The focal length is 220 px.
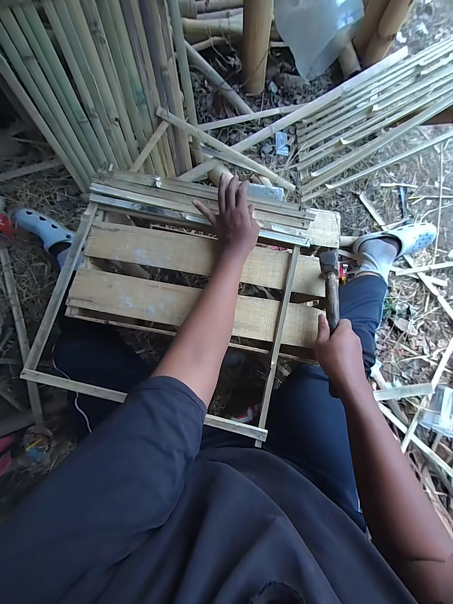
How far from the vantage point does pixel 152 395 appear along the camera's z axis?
0.856ft

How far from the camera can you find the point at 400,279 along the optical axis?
0.864 metres

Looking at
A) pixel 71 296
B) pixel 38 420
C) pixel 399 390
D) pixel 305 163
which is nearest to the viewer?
pixel 71 296

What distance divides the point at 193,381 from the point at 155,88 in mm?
839

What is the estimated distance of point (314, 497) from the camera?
0.283m

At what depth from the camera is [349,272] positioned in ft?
2.834

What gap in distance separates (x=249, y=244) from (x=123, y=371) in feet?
1.648

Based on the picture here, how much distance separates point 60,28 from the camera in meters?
0.549

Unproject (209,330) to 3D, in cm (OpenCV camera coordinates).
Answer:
(-2.8, 4.7, 37.2)

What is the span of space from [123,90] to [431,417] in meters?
1.442

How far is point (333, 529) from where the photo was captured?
239mm

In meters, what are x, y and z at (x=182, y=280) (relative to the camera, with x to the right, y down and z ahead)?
(-0.161, -0.078, 0.816)

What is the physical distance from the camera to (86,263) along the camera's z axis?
521 millimetres

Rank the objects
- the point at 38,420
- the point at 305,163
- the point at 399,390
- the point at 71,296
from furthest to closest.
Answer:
1. the point at 305,163
2. the point at 399,390
3. the point at 38,420
4. the point at 71,296

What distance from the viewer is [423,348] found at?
832 mm

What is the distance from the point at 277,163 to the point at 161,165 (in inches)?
18.63

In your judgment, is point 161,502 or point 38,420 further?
point 38,420

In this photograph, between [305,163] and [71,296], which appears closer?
[71,296]

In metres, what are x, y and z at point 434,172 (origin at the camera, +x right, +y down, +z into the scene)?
(0.887, -0.551, 0.945)

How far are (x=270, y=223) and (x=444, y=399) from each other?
87.6cm

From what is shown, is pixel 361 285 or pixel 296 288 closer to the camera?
pixel 296 288

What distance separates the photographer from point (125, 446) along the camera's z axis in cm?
21.4

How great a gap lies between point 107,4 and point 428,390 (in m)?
1.396
